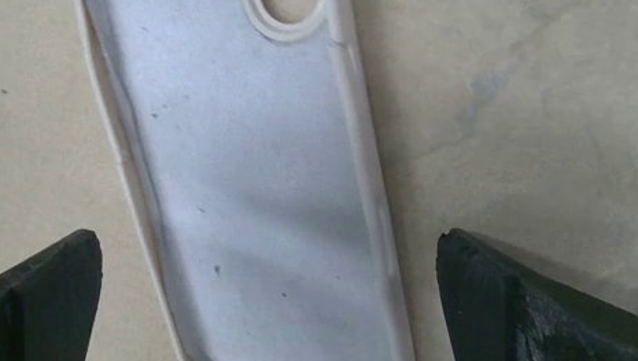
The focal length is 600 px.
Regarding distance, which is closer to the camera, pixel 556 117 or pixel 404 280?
pixel 556 117

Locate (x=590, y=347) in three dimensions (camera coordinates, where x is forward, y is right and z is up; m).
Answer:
(0.081, 0.036, -0.022)

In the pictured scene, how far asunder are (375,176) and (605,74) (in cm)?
5.6

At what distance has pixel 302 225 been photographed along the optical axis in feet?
0.553

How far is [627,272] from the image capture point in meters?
0.142

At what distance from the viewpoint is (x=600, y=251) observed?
0.142m

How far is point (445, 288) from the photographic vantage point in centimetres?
14.6

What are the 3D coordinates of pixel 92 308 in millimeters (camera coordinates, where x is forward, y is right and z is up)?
(139, -54, -31)

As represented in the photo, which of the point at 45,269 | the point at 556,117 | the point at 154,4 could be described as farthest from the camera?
the point at 154,4

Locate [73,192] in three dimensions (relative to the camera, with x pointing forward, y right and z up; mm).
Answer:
(197, -84, -4)

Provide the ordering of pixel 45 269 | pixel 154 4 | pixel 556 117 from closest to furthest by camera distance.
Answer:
pixel 45 269 < pixel 556 117 < pixel 154 4

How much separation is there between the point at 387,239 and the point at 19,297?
92 mm

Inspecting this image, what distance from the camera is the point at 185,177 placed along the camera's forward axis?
17.7cm

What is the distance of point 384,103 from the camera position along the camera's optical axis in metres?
0.149

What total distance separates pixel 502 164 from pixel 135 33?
10.6cm

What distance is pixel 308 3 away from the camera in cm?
14.7

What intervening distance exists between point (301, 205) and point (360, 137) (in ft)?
0.092

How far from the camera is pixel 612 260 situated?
0.465 feet

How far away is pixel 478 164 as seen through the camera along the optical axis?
14.6 centimetres

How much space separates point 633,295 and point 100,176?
0.505ft

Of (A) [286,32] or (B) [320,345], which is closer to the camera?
(A) [286,32]

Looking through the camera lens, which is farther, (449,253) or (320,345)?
(320,345)

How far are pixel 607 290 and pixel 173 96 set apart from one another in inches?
4.83
